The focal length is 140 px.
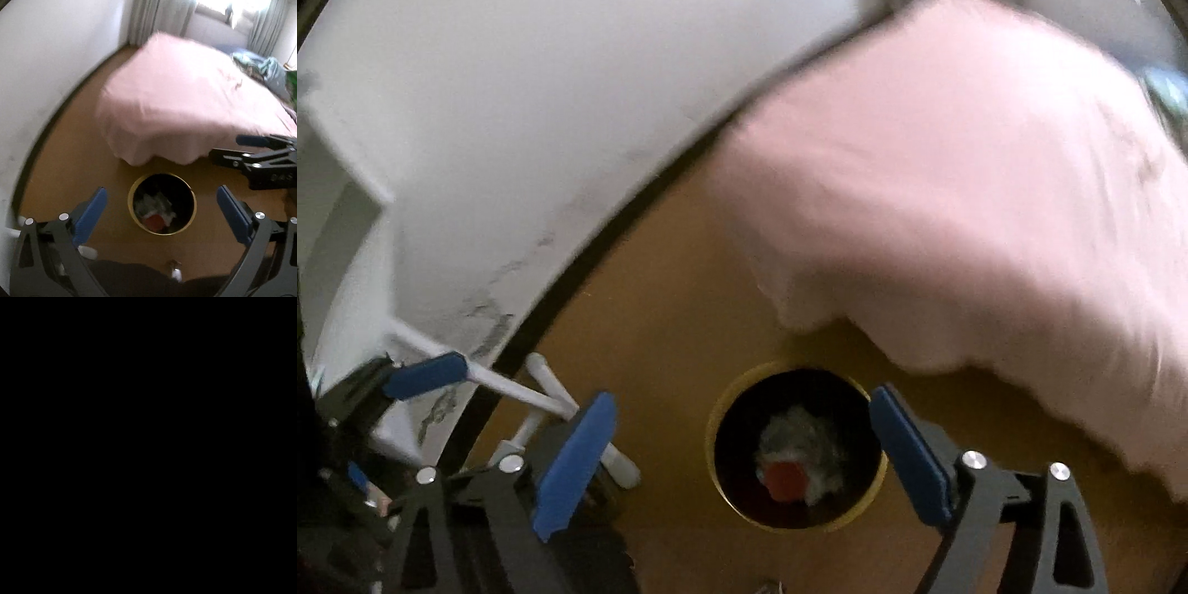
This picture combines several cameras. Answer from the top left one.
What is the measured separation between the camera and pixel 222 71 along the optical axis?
99.3 cm

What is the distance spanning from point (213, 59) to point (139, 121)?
4.163 ft

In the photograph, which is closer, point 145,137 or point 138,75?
point 145,137

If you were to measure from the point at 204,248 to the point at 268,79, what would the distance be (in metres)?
1.907

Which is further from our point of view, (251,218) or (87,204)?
(87,204)

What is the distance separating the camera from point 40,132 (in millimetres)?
765

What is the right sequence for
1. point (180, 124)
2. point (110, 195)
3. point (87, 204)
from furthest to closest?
point (110, 195) → point (180, 124) → point (87, 204)

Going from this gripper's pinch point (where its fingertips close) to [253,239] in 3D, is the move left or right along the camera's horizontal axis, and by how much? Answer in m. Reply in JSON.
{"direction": "right", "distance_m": 0.044}

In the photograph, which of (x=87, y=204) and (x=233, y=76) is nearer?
(x=87, y=204)

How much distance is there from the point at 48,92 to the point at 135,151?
2.571 feet

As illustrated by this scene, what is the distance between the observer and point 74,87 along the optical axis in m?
1.068

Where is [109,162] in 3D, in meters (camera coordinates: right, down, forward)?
(-0.219, 0.077, 0.772)

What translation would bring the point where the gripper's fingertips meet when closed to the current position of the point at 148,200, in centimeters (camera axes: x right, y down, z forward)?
(-1.3, 20.2, 48.6)

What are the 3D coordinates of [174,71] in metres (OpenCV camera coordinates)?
(0.144, -0.452, 0.718)

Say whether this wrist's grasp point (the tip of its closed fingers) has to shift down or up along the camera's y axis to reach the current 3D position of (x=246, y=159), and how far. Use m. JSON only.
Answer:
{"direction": "up", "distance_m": 0.023}

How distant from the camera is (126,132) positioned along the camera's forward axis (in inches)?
19.18

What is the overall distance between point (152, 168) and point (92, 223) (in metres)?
0.698

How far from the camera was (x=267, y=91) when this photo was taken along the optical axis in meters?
1.095

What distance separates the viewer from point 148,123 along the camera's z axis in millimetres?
456

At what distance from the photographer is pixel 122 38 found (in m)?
1.792

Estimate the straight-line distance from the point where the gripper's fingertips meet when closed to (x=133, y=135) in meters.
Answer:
0.363

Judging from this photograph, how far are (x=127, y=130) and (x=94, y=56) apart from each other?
4.257 ft

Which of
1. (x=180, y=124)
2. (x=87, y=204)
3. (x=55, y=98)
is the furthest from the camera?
(x=55, y=98)

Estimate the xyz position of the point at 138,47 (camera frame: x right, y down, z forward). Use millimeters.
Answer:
(-230, -1937, 2184)

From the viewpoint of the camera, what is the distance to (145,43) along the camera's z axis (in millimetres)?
2089

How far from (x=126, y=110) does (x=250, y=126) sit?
524 millimetres

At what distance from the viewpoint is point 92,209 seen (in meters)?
0.088
